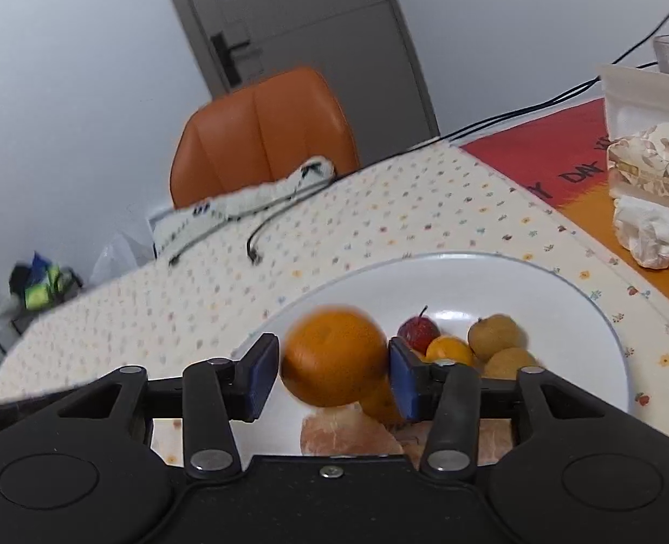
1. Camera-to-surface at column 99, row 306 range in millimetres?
486 mm.
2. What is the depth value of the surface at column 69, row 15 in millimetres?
1204 mm.
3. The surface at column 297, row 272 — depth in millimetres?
373 mm.
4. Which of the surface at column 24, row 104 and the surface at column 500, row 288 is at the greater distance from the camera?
The surface at column 24, row 104.
